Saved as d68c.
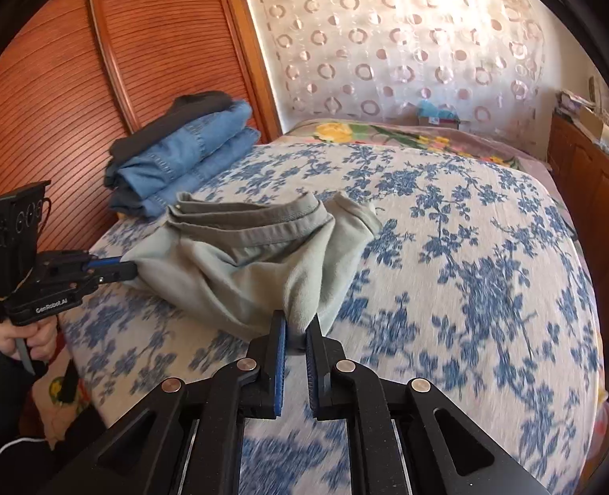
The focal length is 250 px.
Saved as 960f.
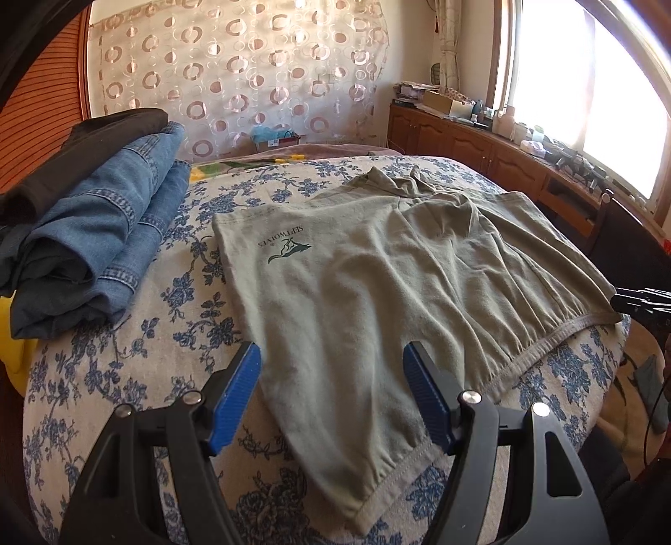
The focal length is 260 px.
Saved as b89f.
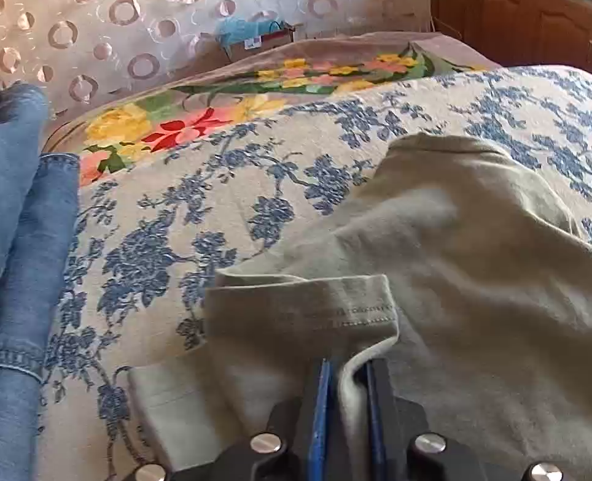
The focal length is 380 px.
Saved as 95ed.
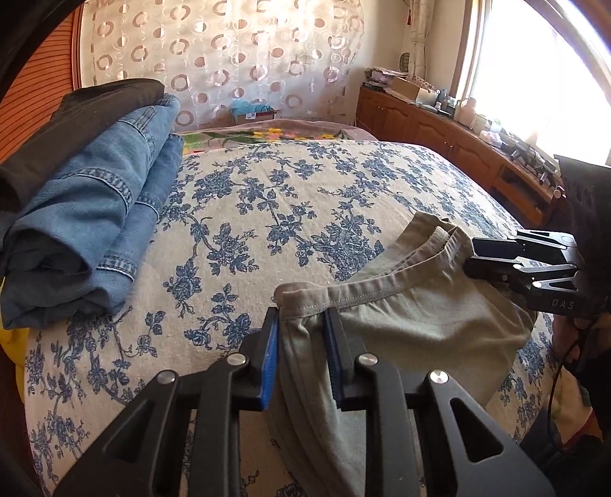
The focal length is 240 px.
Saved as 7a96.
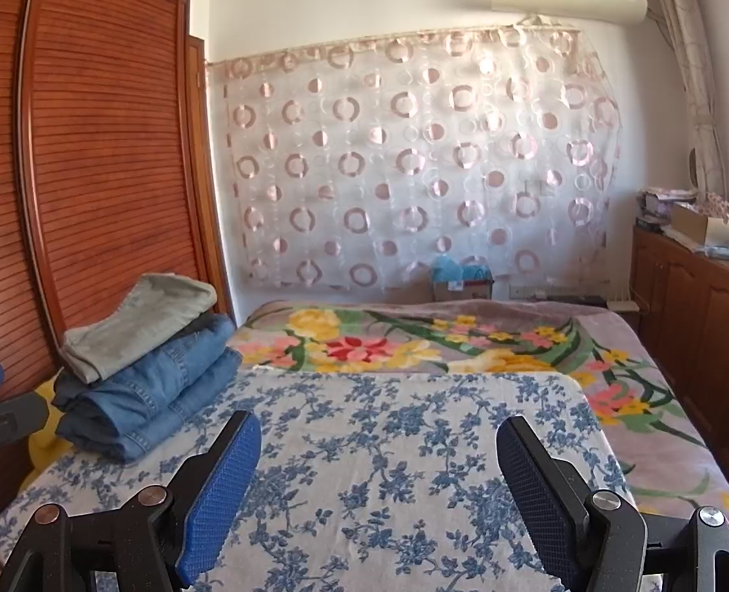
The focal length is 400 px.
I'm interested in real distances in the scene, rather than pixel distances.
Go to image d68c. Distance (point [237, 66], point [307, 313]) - 136.5 cm.
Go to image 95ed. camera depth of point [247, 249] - 18.6 cm.
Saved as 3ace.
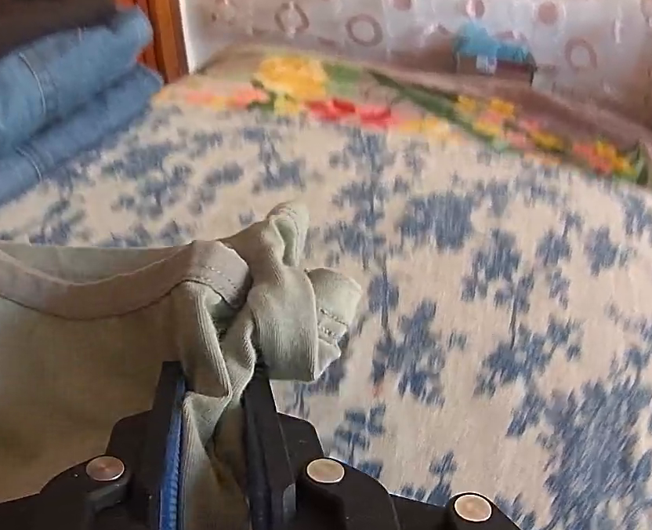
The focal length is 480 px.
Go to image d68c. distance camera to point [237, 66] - 98.9 cm.
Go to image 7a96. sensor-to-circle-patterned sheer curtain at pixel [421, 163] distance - 206.1 cm.
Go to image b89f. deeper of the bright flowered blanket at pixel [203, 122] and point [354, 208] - The bright flowered blanket at pixel [203, 122].
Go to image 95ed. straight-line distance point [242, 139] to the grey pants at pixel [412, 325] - 114.7 cm.
